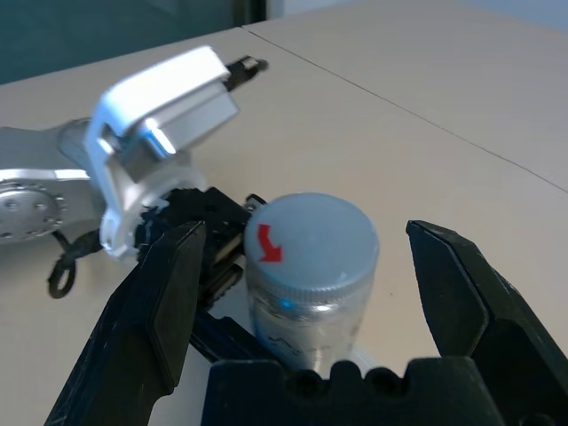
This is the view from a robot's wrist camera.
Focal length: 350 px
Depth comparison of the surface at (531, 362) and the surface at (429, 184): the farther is the surface at (429, 184).
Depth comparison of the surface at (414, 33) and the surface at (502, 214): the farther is the surface at (414, 33).
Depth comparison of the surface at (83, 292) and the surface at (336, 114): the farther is the surface at (336, 114).
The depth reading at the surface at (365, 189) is forty-one centimetres.
